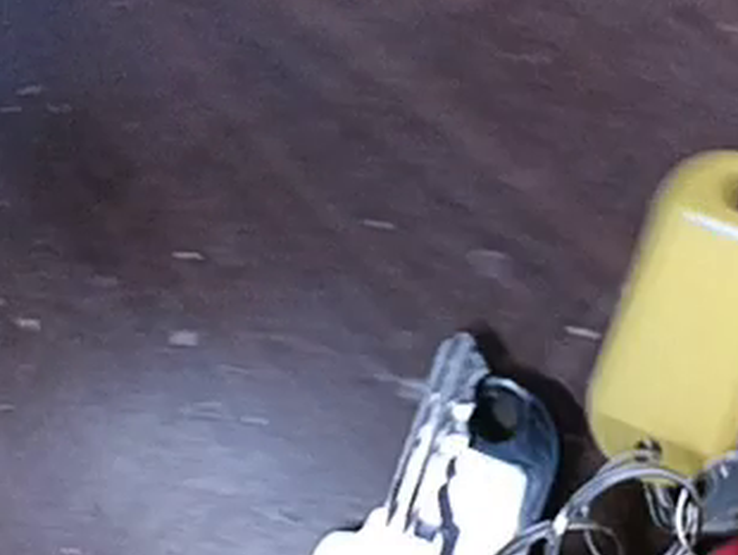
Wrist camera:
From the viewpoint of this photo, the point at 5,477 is 6 inches away.
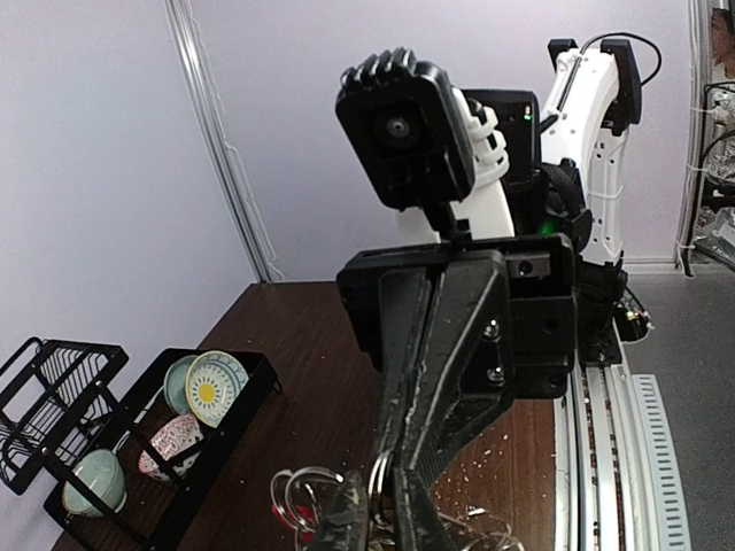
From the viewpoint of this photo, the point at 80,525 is 16 inches away.
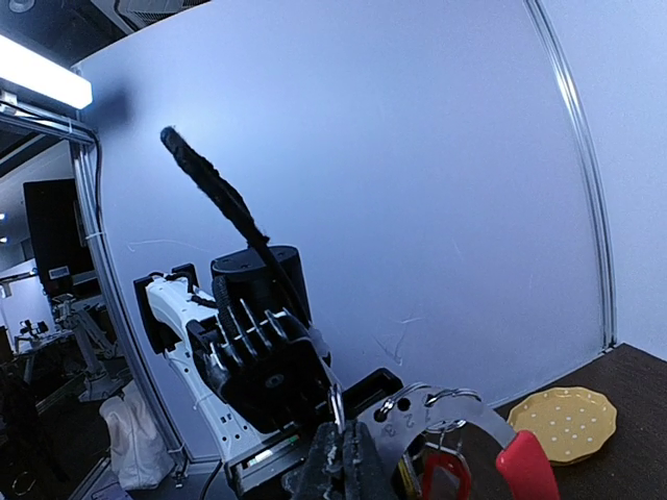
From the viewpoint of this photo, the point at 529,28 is 24 inches away.
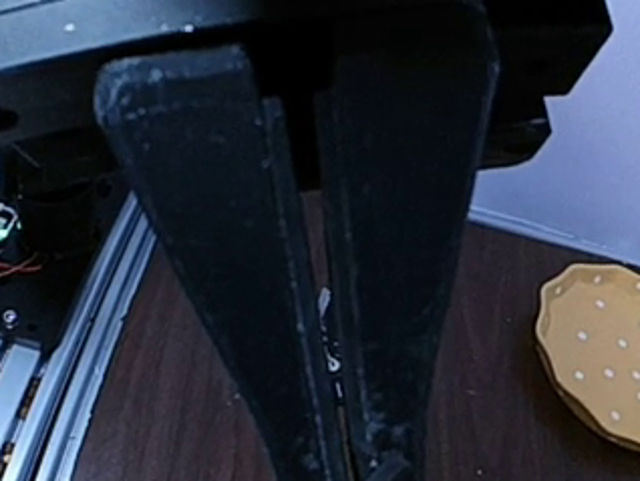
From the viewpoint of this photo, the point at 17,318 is 17 inches away.
